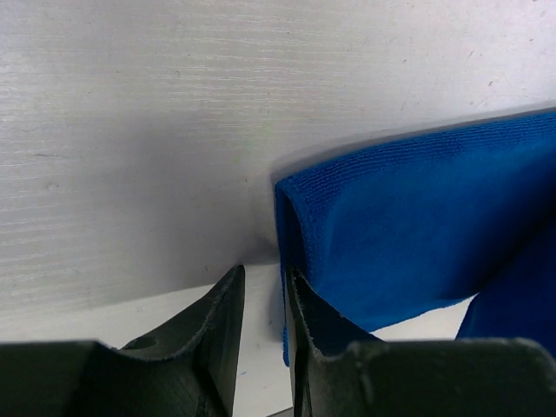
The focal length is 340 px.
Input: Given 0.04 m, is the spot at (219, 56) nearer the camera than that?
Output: no
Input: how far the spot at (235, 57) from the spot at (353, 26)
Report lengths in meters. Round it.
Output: 0.04 m
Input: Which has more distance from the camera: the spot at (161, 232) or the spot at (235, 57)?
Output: the spot at (161, 232)
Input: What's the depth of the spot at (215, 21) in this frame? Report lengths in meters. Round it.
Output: 0.09 m
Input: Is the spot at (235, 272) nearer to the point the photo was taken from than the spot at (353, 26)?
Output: no
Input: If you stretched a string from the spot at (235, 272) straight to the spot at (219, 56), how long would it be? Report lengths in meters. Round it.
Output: 0.08 m
